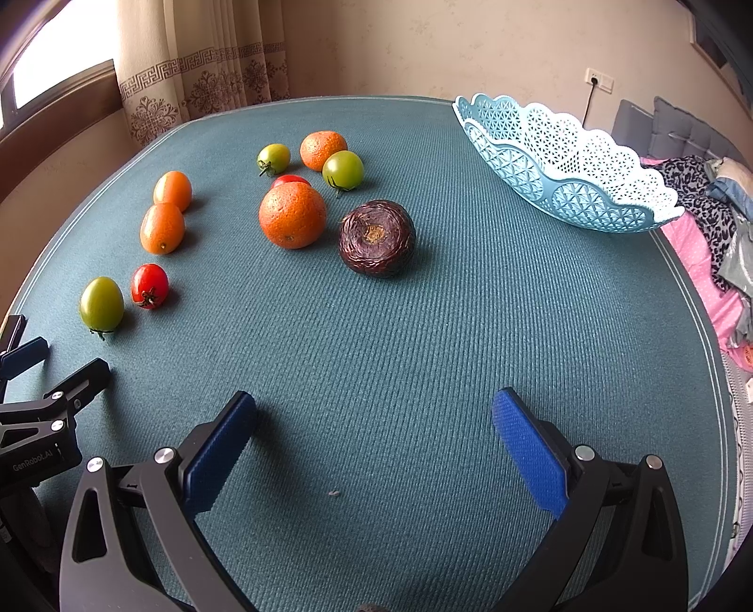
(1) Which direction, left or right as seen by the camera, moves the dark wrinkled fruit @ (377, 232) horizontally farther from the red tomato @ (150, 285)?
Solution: Right.
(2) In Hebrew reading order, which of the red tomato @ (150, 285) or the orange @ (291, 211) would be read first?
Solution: The orange.
